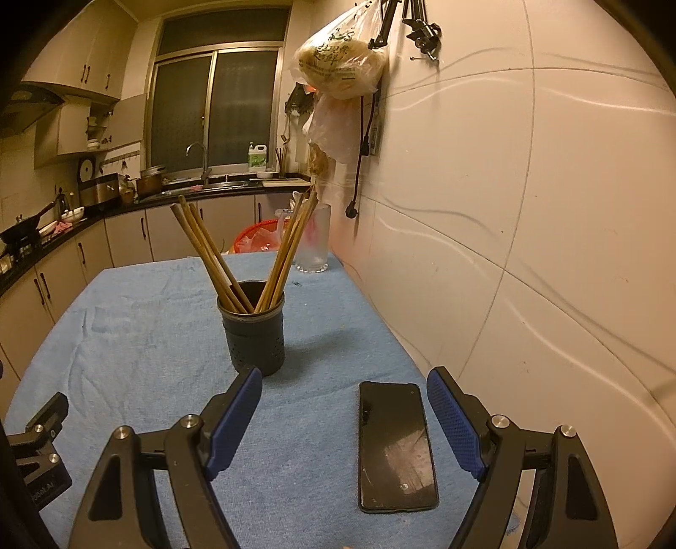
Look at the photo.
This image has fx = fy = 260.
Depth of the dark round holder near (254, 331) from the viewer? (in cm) I'd say 27.5 cm.
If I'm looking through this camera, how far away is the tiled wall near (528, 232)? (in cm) About 25.9 cm from the camera.
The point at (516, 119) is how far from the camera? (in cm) The point at (516, 119) sits about 22.3 cm away.
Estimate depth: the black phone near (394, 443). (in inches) About 9.3 in.
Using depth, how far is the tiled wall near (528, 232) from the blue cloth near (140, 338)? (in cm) Roughly 59.6 cm.
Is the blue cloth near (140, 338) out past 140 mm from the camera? yes
